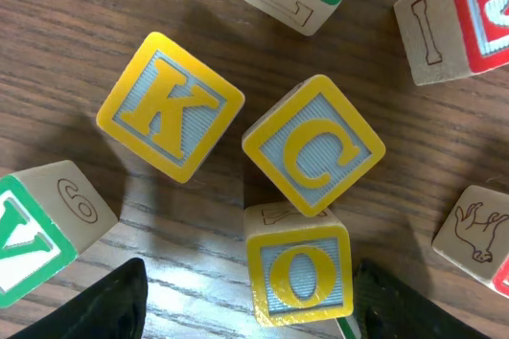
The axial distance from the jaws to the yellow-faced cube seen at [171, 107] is 1.0 cm.
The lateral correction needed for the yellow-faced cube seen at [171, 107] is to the left.
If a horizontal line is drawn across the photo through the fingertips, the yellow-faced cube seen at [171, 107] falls above it.
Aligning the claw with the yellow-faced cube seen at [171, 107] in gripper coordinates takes 1.9 cm to the left and 5.0 cm up.
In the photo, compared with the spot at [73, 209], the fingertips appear lower.
